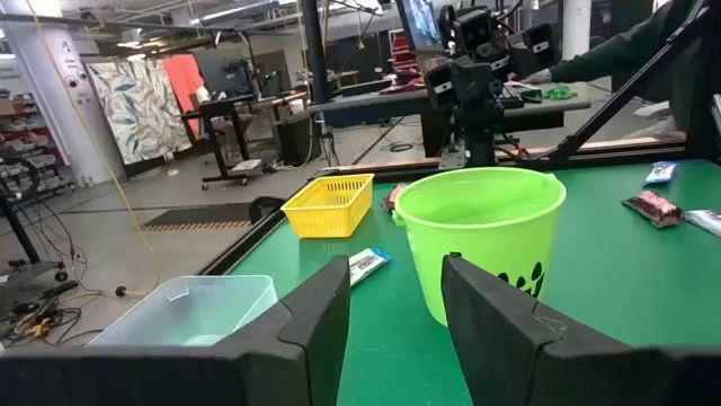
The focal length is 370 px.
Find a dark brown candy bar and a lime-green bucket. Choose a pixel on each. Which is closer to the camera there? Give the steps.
Dark brown candy bar: pixel (649, 204), depth ≈ 45.4 cm
Lime-green bucket: pixel (479, 212), depth ≈ 40.1 cm
Compare the depths: 40.1 < 45.4
Closer to the camera: lime-green bucket
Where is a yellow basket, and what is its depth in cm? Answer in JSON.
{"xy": [327, 209], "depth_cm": 53.2}
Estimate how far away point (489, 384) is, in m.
0.075
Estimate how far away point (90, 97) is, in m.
5.075
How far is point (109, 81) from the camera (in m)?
5.190
